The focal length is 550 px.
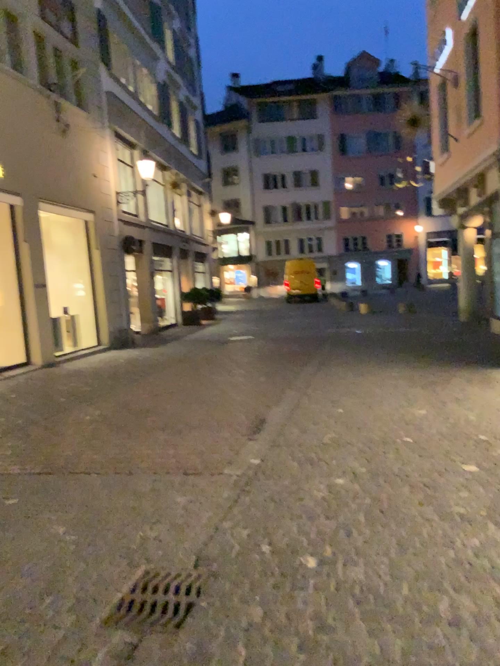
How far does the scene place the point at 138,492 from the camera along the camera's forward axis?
378cm

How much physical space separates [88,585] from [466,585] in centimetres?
171

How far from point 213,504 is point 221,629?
127cm

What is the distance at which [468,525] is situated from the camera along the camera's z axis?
287 cm

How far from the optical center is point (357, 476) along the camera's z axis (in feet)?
12.2

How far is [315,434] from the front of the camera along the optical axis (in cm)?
465

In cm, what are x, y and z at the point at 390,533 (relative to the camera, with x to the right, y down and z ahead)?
(74, 109, 285)

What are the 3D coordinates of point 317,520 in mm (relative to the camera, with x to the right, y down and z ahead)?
(393, 1112, 3113)

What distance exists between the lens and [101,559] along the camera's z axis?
2834 millimetres

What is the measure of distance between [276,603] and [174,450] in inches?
94.4

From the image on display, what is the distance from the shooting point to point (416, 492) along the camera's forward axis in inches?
132

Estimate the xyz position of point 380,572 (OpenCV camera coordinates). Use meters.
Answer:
(0.59, 1.12, 2.47)

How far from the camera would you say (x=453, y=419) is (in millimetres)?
4621

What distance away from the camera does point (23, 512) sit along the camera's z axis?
3520mm

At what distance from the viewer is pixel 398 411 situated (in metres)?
4.98

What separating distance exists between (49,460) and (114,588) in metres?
2.28
